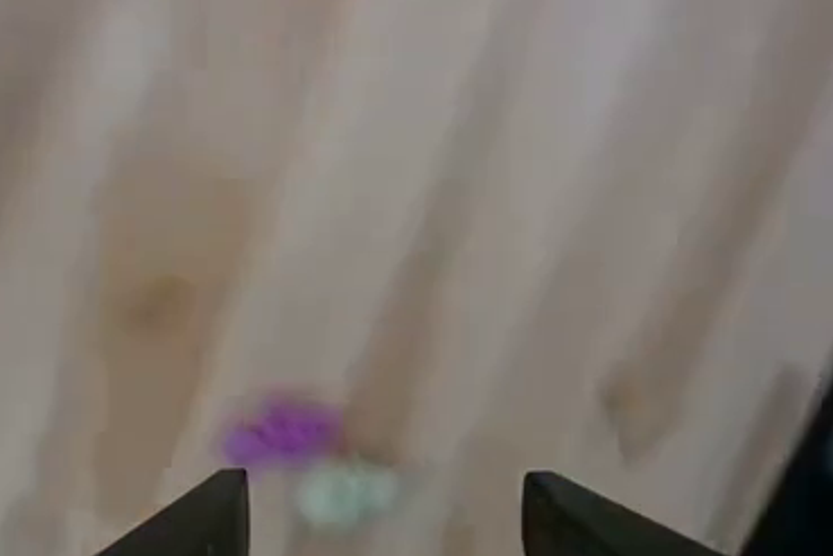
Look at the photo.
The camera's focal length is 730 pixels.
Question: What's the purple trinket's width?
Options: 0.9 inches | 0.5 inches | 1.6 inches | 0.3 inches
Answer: 0.9 inches

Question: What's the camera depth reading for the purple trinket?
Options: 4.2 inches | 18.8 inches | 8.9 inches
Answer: 8.9 inches

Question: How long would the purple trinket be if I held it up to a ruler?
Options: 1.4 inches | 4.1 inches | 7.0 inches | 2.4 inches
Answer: 1.4 inches

